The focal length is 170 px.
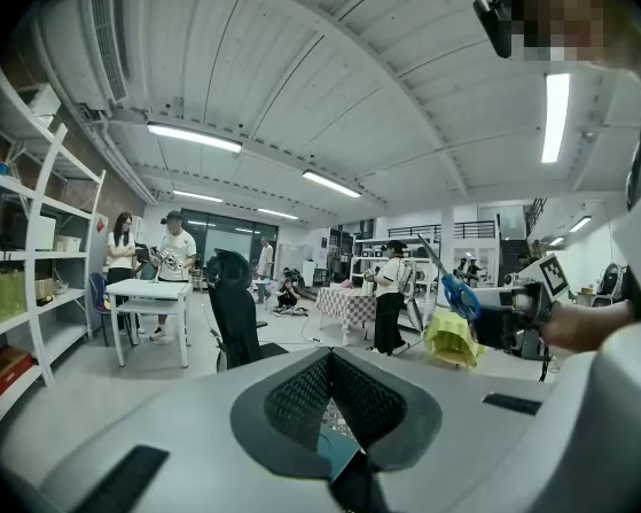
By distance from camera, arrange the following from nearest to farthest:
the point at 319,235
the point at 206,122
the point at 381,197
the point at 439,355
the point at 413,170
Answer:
the point at 439,355
the point at 206,122
the point at 413,170
the point at 381,197
the point at 319,235

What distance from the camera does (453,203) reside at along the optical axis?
2.89 m

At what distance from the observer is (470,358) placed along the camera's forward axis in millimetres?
1271

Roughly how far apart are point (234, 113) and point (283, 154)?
3.239 feet

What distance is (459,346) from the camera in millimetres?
1525

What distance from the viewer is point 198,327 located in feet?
7.78

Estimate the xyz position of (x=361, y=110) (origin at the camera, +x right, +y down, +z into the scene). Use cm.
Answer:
(44.0, -166.4, 160.6)

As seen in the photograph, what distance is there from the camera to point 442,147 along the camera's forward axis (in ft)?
5.36

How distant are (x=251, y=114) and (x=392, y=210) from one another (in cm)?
355.4

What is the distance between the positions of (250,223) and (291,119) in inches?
157.85

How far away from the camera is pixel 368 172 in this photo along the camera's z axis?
296.2 centimetres

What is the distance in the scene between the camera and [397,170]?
8.761 ft

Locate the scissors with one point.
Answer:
(460, 296)

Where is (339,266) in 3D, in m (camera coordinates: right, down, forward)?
(0.553, 0.295, 4.905)

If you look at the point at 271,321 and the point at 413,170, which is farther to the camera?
the point at 271,321

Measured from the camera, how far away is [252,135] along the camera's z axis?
2165 mm

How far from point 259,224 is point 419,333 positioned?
17.106 ft

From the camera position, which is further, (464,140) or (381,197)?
(381,197)
